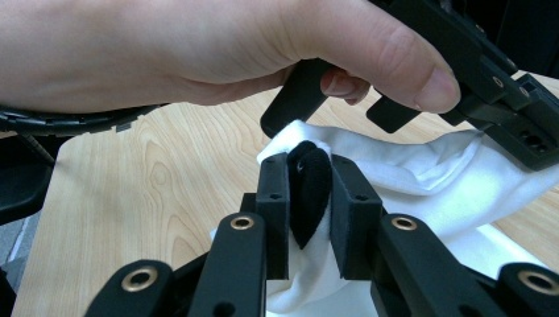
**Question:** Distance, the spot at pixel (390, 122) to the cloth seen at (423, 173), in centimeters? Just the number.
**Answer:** 2.9

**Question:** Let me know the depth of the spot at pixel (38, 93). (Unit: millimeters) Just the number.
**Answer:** 112

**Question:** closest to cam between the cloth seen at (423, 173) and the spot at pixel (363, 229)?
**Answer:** spot at pixel (363, 229)

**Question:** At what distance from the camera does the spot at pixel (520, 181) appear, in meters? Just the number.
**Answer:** 0.135

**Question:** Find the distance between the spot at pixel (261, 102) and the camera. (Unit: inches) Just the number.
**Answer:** 16.8

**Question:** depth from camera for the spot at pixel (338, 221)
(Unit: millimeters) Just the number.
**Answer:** 83

